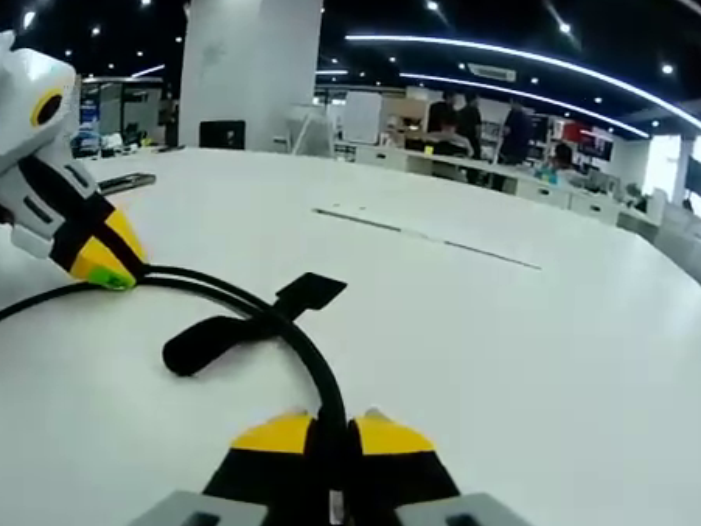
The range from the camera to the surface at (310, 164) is 2.9 feet.
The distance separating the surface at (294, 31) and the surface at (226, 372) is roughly 11.1 feet.
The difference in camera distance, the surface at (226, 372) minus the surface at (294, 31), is -8.0 feet.
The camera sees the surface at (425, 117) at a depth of 9.2 feet.
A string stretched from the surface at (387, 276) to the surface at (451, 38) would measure 16.4 feet.
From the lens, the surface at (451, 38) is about 12.3 feet away.
